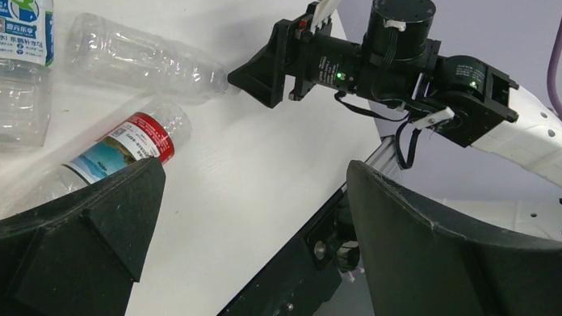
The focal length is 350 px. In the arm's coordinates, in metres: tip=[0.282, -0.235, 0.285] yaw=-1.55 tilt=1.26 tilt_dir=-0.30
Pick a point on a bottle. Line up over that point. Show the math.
Bottle: pixel (4, 36)
Going straight down, the gripper lands at: (66, 190)
Offset right in the image: about -0.078 m
Offset up in the image: about 0.115 m
Image right, in the arm's axes = (cos(yaw), sin(yaw)) = (cos(-1.55), sin(-1.55)) = (0.021, -1.000)
Image up, in the arm's axes = (-sin(yaw), cos(yaw)) = (1.000, 0.021)
Move = offset right * image right + offset up * image up = -0.078 * (0.021, -1.000) + 0.115 * (1.000, 0.021) = (0.113, 0.080) m
Goal = tip + move = (0.282, -0.235) + (0.113, 0.080) = (0.395, -0.155) m
Length of the move = sqrt(0.113^2 + 0.080^2) = 0.138 m
Lined up before moving (within 0.02 m)? 0.138 >= 0.02, so no
